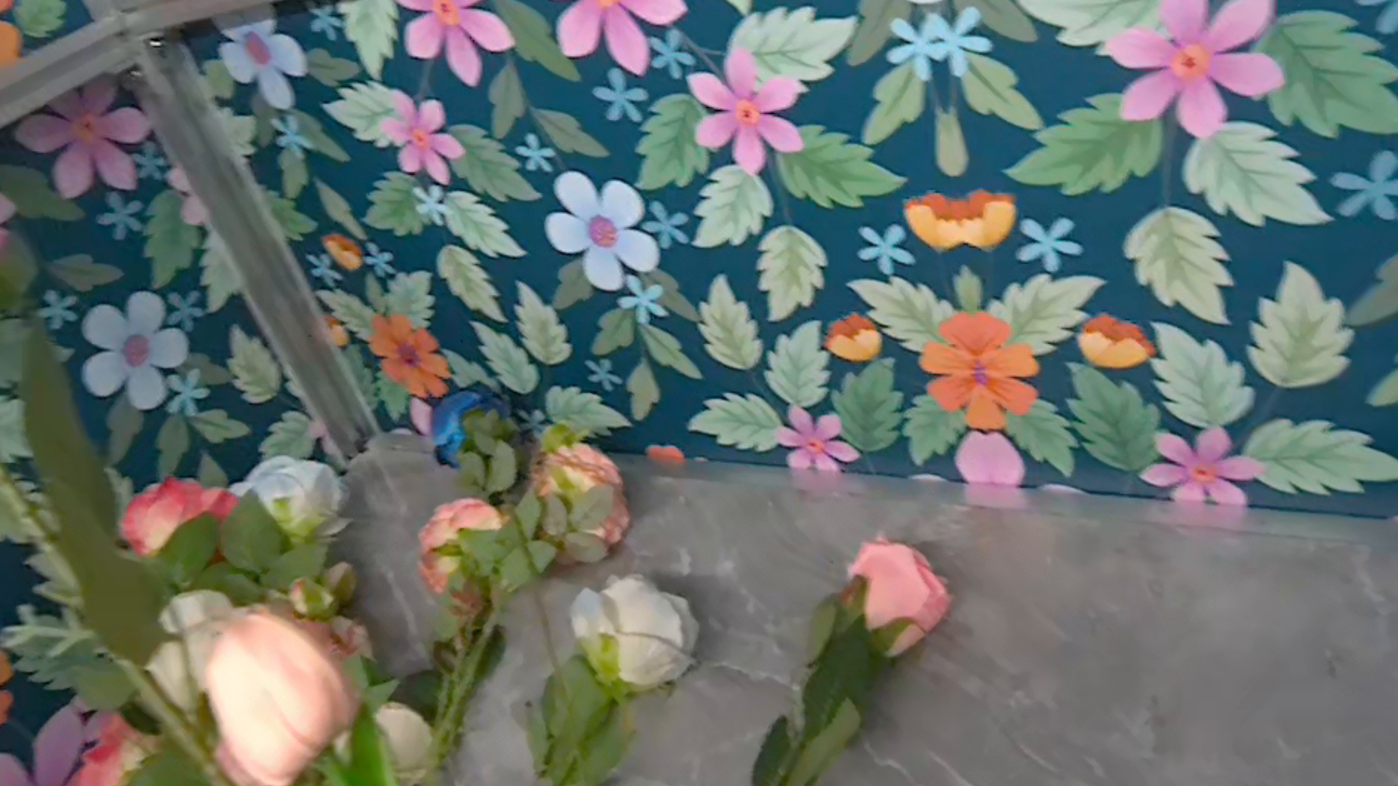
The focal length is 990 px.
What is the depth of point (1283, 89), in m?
0.455
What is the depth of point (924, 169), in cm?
55.8
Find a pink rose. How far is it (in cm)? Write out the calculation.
Pixel: (285, 703)
Edge pixels: (216, 641), (322, 749)
Apparent size = sqrt((322 - 216)^2 + (749 - 641)^2) = 151 px
Real size ≈ 3.7 cm
Distance from the camera = focal length * real size / apparent size = 990 * 3.7 / 151 = 24.3 cm
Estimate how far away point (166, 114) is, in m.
0.806
